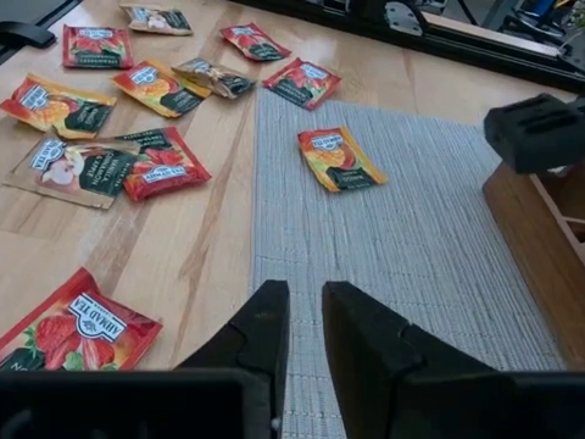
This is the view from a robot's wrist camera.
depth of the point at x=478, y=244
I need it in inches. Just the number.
13.3
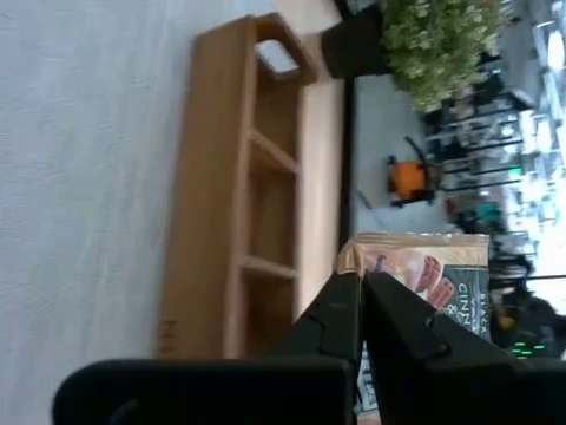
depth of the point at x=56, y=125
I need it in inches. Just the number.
7.1
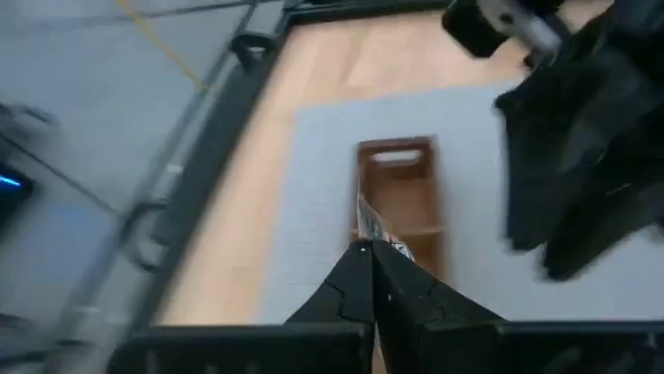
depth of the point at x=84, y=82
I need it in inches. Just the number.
97.0
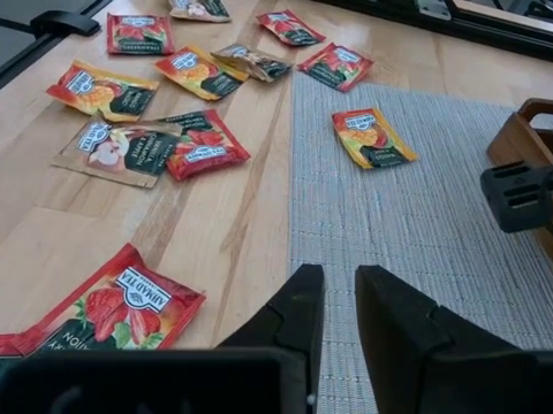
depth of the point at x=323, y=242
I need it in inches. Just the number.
10.6
